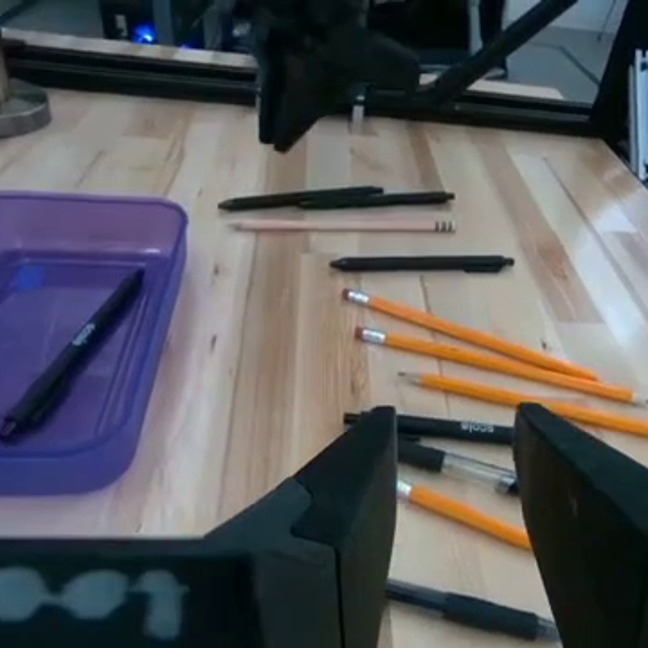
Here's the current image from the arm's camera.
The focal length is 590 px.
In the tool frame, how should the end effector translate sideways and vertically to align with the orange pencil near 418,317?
The gripper should go 5 millimetres to the left and 70 millimetres down.
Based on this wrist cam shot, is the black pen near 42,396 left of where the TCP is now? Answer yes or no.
yes
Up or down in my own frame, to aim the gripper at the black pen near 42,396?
To aim directly at the black pen near 42,396, the end effector must shift, in its own frame, down.
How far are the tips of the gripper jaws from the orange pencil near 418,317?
282 millimetres in a straight line.
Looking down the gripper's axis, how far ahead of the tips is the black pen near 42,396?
Looks like 160 millimetres.
